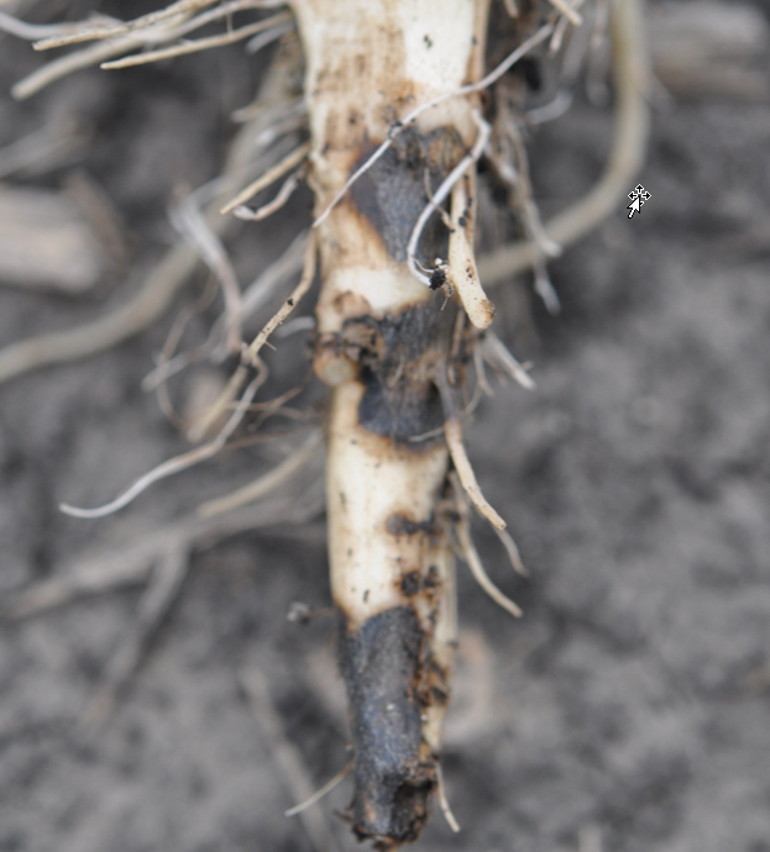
Give the true size of the tan woody root fragment at (466, 254) along its longest axis.
1.3 cm
What's the grasp width for the tan woody root fragment at (466, 254)?
0.2 cm
